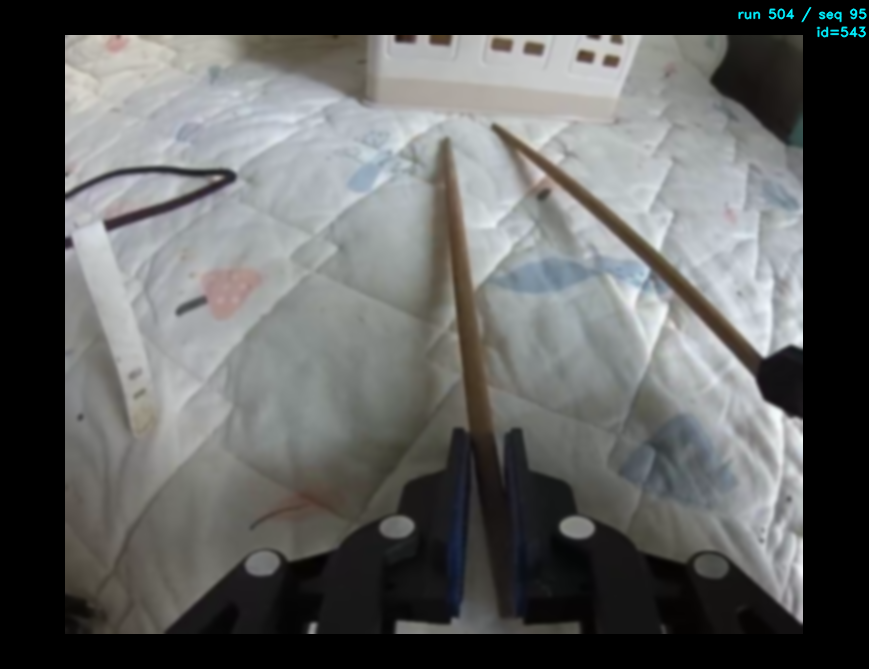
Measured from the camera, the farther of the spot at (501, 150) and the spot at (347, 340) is the spot at (501, 150).
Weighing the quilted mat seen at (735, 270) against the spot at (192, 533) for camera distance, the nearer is the spot at (192, 533).
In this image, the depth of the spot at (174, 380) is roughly 5.5 inches.
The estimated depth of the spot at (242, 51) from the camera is 12.6 inches.
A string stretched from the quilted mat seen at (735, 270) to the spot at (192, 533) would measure 10.8 inches.
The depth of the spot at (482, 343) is 6.3 inches.
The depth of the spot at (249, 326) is 6.1 inches.
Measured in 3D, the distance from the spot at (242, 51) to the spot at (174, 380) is 13.5 inches.
